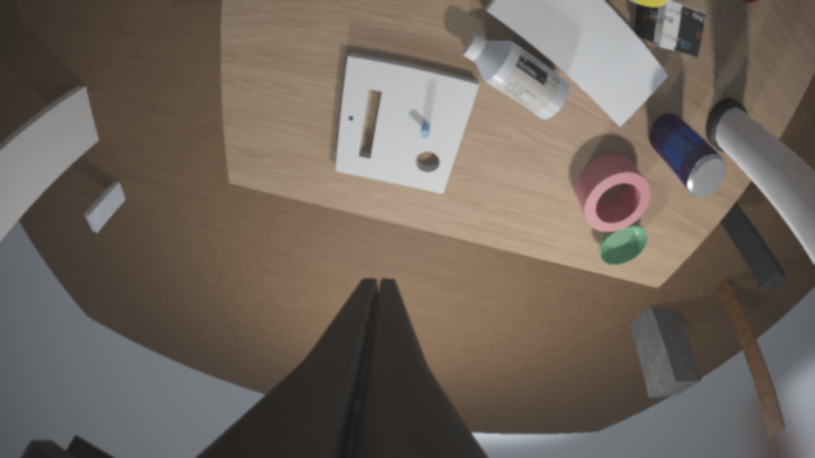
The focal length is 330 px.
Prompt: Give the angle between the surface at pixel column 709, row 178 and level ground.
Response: 0 deg

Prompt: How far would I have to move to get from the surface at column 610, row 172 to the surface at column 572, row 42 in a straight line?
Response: 18.6 centimeters

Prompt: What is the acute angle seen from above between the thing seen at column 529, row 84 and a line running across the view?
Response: 27 deg

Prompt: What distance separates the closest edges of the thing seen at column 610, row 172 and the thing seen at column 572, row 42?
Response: 5.6 centimeters

